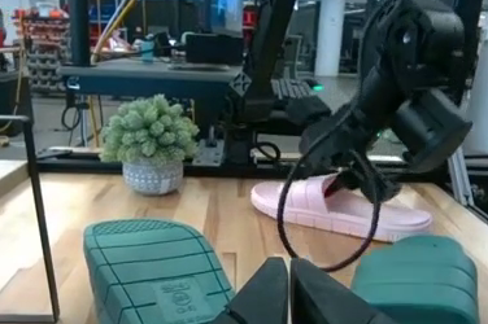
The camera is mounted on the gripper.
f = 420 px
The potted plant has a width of 119 millimeters.
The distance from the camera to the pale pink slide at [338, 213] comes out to 559 millimeters.
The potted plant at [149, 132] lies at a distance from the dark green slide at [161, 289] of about 346 millimeters.
